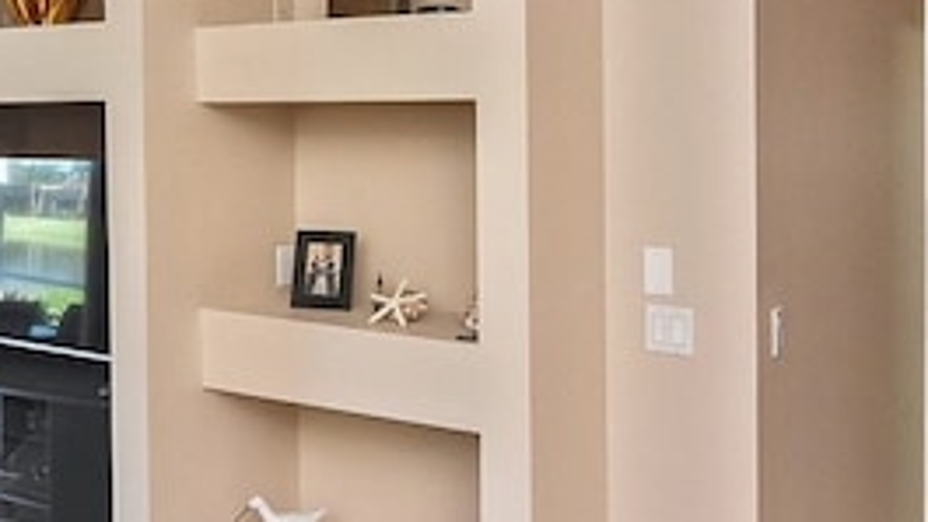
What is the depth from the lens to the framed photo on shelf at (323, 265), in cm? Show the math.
Opposite edges: (322, 229), (322, 310)
Actual size across the view ≈ 21.3 cm
Size in pixels = 310 - 229 = 81 px
Focal length ≈ 1280 px
Distance from the camera = focal length · actual size / size in pixels = 1280 · 21.3 / 81 = 336.6 cm
